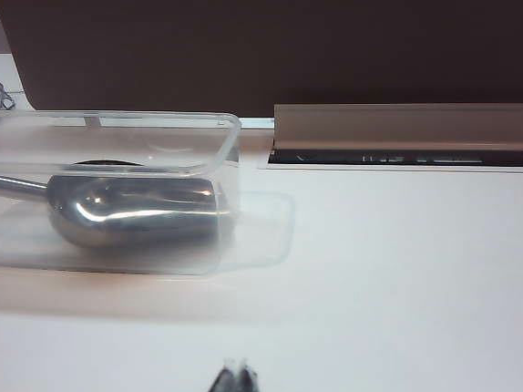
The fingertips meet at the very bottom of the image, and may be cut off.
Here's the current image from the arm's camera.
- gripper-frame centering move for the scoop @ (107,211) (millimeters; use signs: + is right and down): (-127, 53)
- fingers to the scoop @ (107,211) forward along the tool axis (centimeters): 23.7
